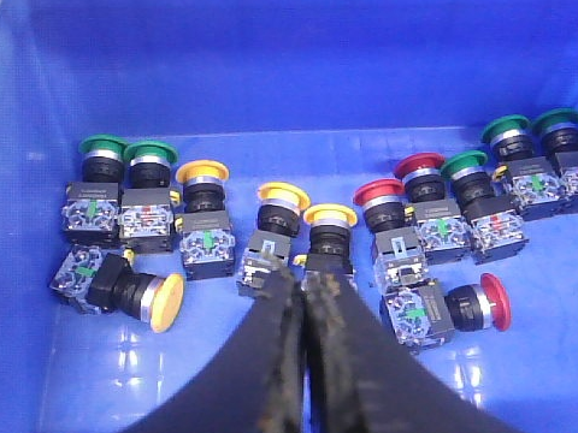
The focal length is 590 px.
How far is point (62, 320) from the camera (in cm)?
38.4
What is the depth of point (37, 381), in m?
0.352
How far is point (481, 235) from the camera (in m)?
0.411
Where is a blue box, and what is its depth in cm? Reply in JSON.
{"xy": [307, 79], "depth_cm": 43.2}
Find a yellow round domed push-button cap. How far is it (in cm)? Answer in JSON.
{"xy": [169, 300], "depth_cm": 37.1}
